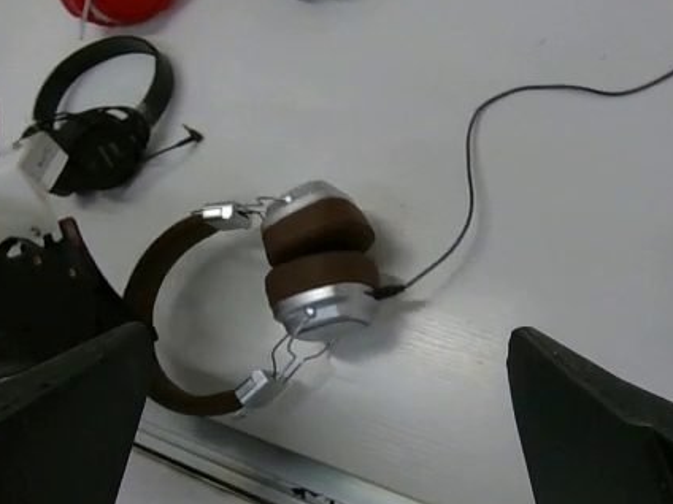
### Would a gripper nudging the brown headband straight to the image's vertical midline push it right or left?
right

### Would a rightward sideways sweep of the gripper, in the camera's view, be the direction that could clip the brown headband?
no

